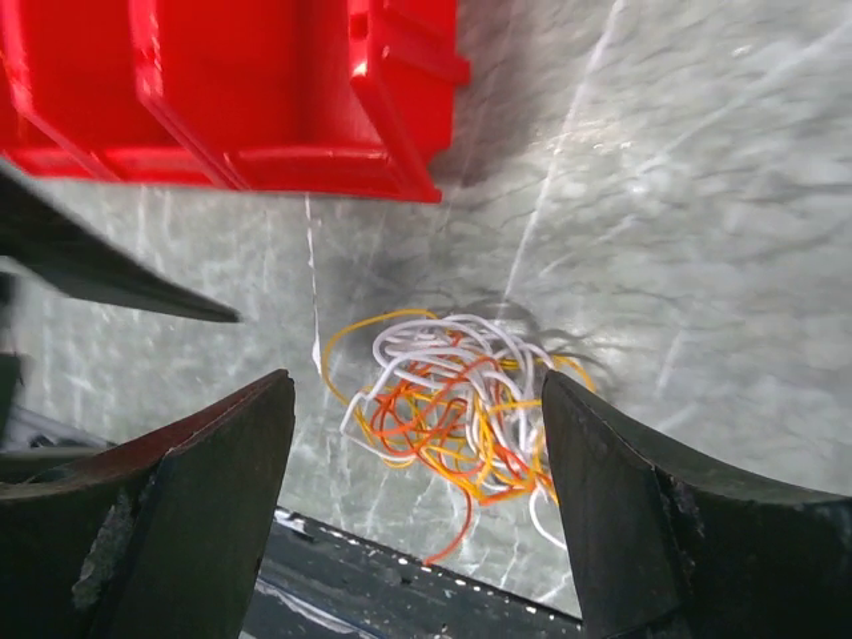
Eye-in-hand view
Determine if the end effector, advanced 9 centimeters along its pointing direction, would still be short of the red plastic three-compartment tray at 317,96.
Answer: yes
gripper has to go right for the red plastic three-compartment tray at 317,96?
Answer: no
